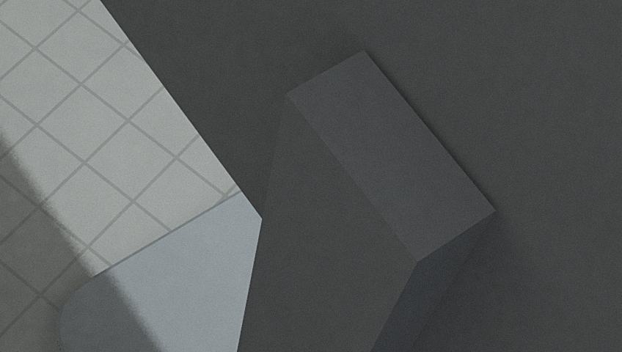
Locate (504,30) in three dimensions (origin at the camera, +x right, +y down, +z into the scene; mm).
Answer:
(41, -31, 244)

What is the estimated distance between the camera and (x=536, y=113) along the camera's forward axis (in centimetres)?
25.0

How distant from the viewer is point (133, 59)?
2.021ft

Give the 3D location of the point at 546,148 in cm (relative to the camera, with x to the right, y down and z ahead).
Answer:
(5.2, -0.6, 25.3)

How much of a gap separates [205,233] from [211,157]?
0.049 m

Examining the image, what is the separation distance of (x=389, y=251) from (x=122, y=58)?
1.180 ft

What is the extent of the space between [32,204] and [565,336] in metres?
0.349

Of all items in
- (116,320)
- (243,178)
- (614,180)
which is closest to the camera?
(614,180)

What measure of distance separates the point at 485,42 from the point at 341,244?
0.272ft

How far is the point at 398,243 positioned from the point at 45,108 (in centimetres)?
35.9

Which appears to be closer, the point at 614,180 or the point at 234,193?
the point at 614,180

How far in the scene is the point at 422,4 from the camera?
0.267 meters

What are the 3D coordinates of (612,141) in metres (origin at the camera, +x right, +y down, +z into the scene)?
(0.061, -0.007, 0.231)

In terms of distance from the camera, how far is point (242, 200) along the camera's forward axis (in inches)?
22.65

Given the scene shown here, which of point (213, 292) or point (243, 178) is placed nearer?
point (243, 178)

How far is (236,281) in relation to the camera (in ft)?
1.824

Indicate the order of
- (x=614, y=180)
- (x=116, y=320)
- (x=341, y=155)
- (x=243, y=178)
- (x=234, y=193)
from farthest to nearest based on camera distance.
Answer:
1. (x=234, y=193)
2. (x=116, y=320)
3. (x=243, y=178)
4. (x=341, y=155)
5. (x=614, y=180)

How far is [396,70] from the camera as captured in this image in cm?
29.4

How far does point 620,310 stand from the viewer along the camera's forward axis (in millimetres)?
261

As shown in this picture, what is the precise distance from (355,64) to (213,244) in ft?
0.914

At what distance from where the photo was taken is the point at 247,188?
0.448 meters

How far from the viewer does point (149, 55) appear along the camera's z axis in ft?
1.537
